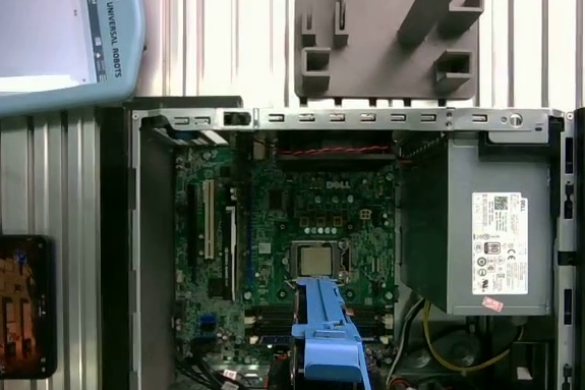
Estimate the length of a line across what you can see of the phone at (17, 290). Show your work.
Actual size ≈ 16.5 cm
Edge pixels: (16, 235), (19, 378)
Size in the image = √((19 - 16)² + (378 - 235)²) = 143 px
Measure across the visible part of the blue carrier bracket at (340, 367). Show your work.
Actual size ≈ 2.0 cm
Edge pixels: (304, 370), (366, 365)
Size in the image = √((366 - 304)² + (370 - 365)²) = 62 px
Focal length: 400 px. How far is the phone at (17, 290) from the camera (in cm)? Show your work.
Depth = focal length · actual size / size in the image = 400 · 16.5 / 143 = 46.2 cm
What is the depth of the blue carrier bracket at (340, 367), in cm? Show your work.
Depth = focal length · actual size / size in the image = 400 · 2.0 / 62 = 12.9 cm
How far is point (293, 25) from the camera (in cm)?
45.6
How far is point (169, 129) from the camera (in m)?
0.303
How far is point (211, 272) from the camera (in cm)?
44.7
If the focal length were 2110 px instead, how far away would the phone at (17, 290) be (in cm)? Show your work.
Depth = focal length · actual size / size in the image = 2110 · 16.5 / 143 = 243.5 cm
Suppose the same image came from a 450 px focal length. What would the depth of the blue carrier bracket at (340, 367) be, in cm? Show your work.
Depth = focal length · actual size / size in the image = 450 · 2.0 / 62 = 14.5 cm
